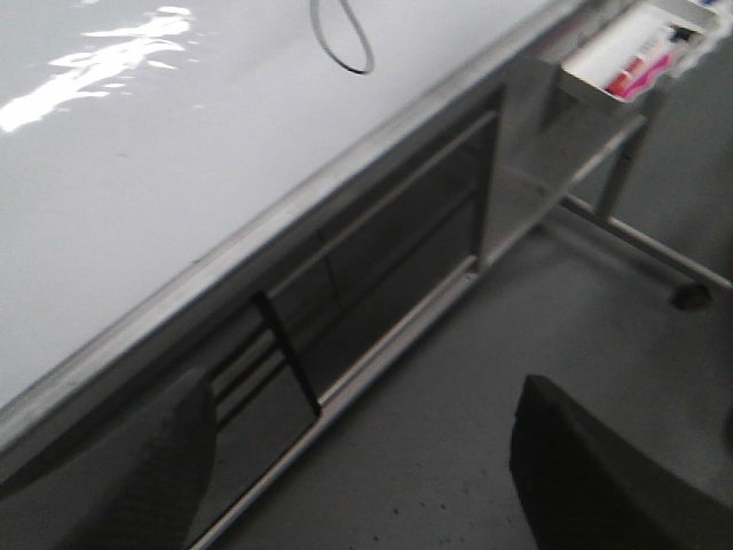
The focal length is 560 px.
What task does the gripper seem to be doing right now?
The task isn't clear, as the gripper's fingers are apart and nothing can be seen held between them.

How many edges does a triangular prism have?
A triangular prism has nine edges.

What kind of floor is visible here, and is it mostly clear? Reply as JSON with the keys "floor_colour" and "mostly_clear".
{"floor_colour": "grey", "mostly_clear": true}

is the surface at (604, 84) behind the surface at (711, 196) depth-wise
no

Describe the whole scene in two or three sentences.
A large, glossy white panel with a pale edge fills the upper left, with bright light reflecting off it and a thin grey loop near the top. Below it is a dark metal frame over a grey floor, and at the upper right a small white tray holds some red, pink and white items. Two dark, blurry gripper fingers show at the bottom of the photo.

Camera distance of the whiteboard at (173, 172)? Use a full sentence.
Measured from the camera, the whiteboard at (173, 172) is 0.33 m away.

